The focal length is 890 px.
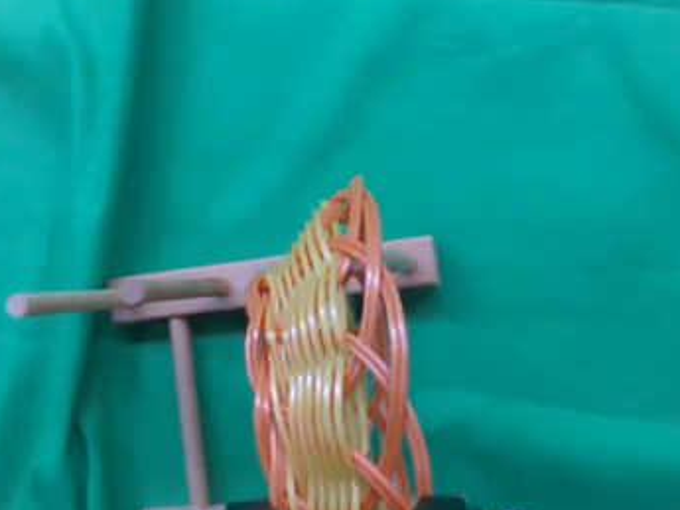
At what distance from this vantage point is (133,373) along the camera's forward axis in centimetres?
43.3

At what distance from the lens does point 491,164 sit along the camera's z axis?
407 millimetres

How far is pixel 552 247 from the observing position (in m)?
0.403

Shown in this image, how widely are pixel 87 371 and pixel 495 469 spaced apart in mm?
200

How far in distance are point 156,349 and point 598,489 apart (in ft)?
0.707

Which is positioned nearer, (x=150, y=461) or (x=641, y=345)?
(x=641, y=345)

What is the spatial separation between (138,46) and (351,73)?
0.101 m

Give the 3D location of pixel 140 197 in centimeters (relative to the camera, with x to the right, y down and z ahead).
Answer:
(-9.5, -2.7, 42.8)

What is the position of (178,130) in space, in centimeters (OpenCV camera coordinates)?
(-7.7, -5.9, 42.7)

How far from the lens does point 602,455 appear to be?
39.8 centimetres

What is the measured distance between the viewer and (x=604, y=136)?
0.399 metres

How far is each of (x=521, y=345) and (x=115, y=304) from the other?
0.183 meters

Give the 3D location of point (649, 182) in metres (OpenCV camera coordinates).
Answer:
(0.138, -0.032, 0.395)

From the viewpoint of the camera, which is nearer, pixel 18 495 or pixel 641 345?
pixel 641 345

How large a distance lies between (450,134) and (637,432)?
0.159m

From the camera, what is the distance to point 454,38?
40.9 cm

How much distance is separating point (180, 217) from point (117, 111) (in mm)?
57

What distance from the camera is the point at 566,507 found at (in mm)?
399

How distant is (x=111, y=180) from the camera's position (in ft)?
1.383

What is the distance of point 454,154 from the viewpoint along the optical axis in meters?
0.410
